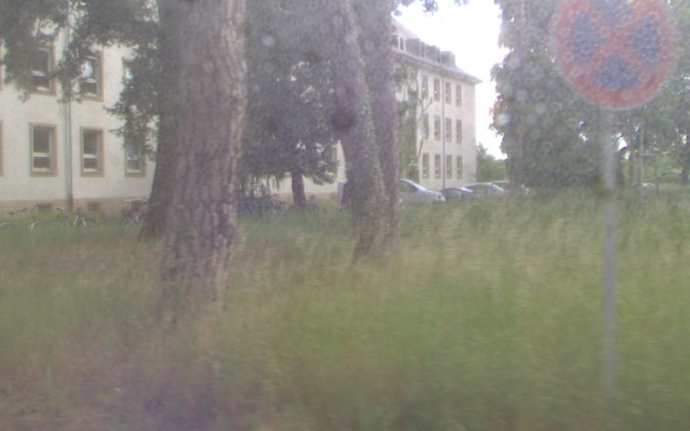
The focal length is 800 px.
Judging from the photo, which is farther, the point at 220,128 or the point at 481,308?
the point at 220,128

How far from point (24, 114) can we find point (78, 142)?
325cm

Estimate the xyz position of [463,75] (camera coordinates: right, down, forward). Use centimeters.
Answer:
(1163, -1335, 8033)

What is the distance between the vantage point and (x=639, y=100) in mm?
3620

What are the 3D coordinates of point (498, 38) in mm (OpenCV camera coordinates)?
(10363, -11575, 55257)

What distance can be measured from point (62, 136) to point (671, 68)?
34867 millimetres

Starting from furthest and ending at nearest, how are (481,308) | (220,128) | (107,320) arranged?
(220,128), (107,320), (481,308)

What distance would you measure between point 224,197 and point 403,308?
2122mm

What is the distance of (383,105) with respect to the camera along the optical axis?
38.9 ft

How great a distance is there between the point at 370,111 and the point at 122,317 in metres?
5.37

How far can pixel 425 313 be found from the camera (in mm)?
4442

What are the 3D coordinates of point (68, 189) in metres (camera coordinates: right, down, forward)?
(-12.64, -1.12, 35.66)

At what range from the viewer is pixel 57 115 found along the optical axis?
35039mm

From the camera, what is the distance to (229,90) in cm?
604

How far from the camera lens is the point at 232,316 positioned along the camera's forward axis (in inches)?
221

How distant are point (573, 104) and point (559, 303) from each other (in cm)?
4223

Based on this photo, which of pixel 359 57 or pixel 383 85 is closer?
pixel 359 57

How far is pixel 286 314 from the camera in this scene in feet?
16.4

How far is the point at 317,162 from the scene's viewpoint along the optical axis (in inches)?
1166

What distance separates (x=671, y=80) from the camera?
368 centimetres

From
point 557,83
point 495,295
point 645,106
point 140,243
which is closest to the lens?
point 645,106

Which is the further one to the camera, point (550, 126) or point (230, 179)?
point (550, 126)

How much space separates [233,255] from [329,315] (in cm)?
122
